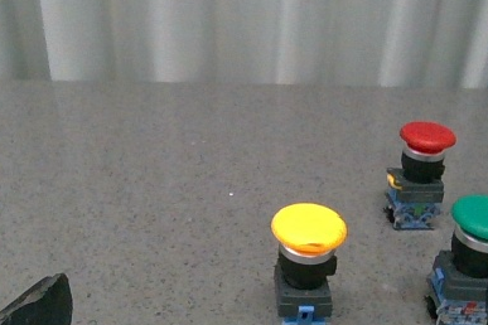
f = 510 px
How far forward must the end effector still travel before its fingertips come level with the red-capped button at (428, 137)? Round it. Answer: About 24 cm, forward only.
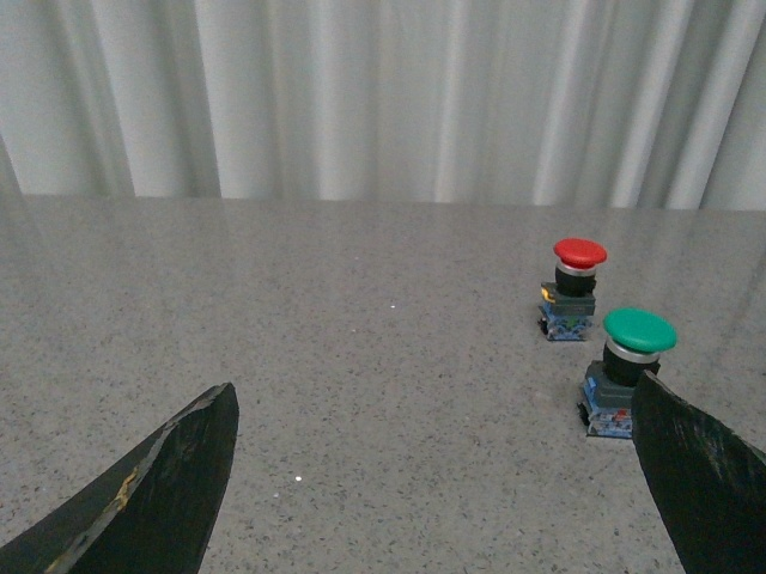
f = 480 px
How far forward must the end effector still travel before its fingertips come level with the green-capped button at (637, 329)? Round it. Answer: About 14 cm, forward only.
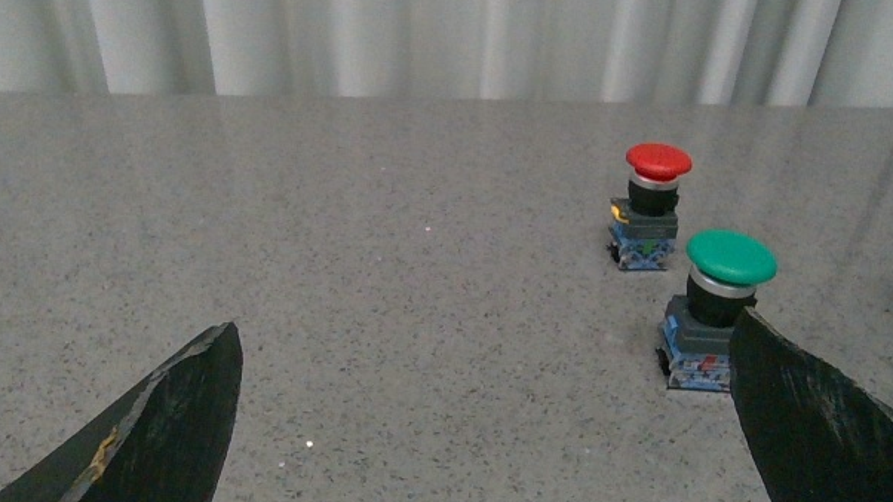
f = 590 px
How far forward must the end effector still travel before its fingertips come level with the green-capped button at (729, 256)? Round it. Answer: About 14 cm, forward only.
